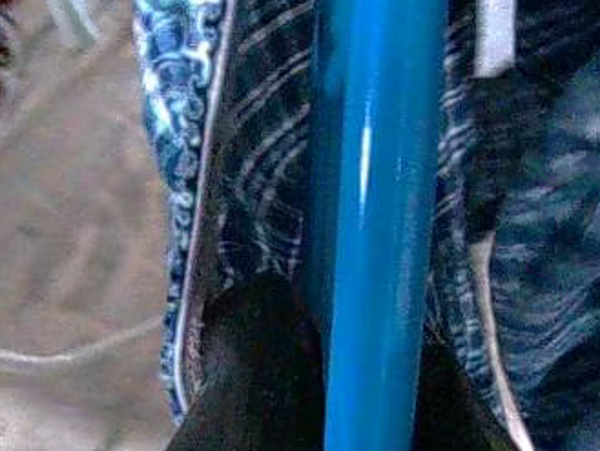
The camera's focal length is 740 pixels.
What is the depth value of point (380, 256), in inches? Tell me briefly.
2.3 inches or so.

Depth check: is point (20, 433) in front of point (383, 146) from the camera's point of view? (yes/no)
no

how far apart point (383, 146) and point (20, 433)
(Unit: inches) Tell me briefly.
Best guess: 43.6 inches.

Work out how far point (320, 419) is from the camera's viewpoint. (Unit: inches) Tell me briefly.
Its depth is about 2.6 inches.

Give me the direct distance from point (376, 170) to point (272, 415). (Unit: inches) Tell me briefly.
Roughly 0.9 inches.

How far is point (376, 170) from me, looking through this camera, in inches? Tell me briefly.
2.4 inches from the camera.

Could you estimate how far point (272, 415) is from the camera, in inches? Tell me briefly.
2.5 inches, roughly.

